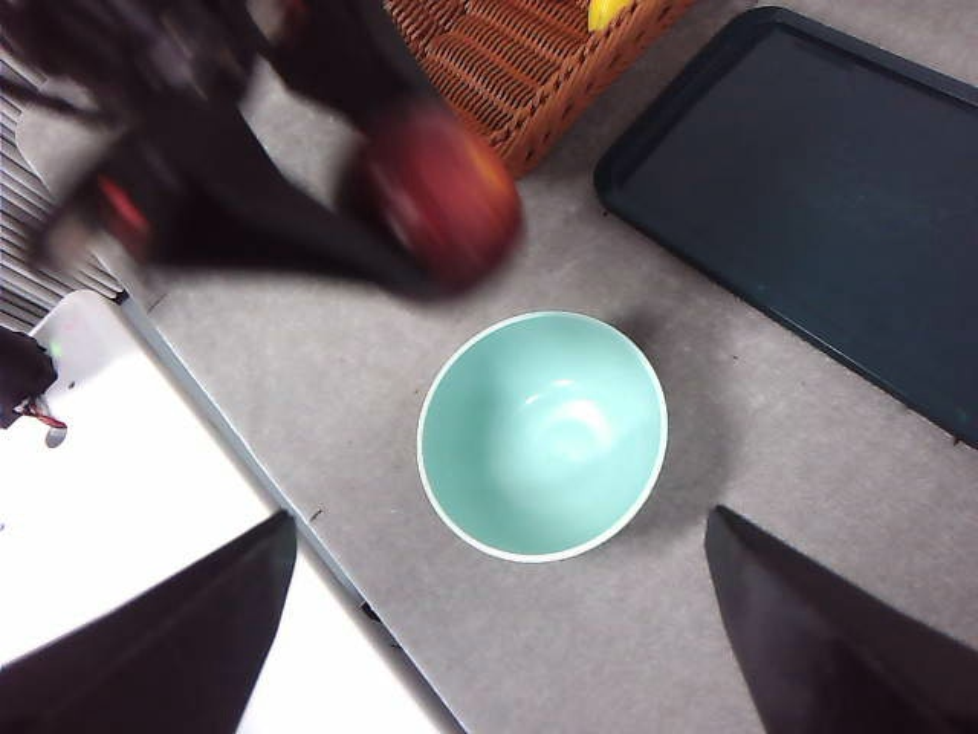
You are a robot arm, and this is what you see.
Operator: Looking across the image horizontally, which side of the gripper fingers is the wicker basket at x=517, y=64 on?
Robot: right
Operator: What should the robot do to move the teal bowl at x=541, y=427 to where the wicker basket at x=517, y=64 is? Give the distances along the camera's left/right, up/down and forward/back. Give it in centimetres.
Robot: left: 1.1, up: 23.8, forward: 9.4
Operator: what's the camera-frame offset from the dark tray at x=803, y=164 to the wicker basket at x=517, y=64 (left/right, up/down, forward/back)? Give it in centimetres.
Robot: left: 15.6, up: 9.3, forward: 8.7
